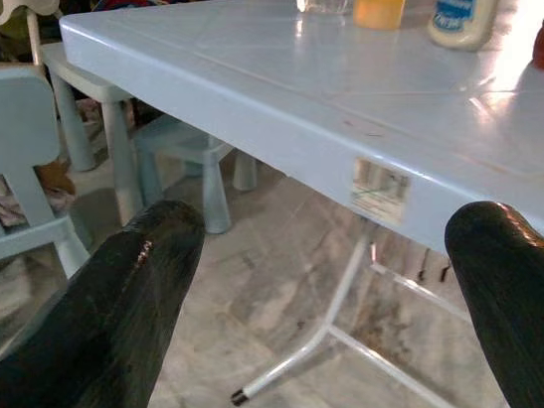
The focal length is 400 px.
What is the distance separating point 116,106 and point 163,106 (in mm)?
832

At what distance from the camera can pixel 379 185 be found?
22.6 cm

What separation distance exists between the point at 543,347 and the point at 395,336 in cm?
102.0

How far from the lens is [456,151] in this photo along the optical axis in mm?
224

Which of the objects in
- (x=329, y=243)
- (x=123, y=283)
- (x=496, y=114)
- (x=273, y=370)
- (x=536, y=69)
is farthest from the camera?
(x=329, y=243)

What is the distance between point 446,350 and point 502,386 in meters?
1.01

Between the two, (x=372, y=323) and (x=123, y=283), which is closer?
(x=123, y=283)

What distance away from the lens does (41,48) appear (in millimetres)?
1338

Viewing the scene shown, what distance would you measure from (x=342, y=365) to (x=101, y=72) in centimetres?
80.3

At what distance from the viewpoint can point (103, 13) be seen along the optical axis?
45.9 centimetres

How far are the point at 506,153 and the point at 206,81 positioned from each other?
0.684 feet

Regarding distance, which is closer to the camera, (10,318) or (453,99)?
(453,99)

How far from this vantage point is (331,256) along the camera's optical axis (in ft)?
3.94

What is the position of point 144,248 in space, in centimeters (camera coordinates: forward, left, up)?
(7.4, 2.3, -0.8)

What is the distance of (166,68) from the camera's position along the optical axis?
328 millimetres

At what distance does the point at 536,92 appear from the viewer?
1.020 ft

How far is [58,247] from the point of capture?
91.9cm

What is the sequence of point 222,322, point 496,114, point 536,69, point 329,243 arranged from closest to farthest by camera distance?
point 496,114 → point 536,69 → point 222,322 → point 329,243

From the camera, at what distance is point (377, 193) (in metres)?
0.23

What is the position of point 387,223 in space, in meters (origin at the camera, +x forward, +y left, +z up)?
(0.231, -0.067, -0.012)

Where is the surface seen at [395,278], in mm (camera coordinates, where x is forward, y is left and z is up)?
(1067, -329, -199)

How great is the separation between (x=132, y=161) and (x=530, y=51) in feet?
3.44
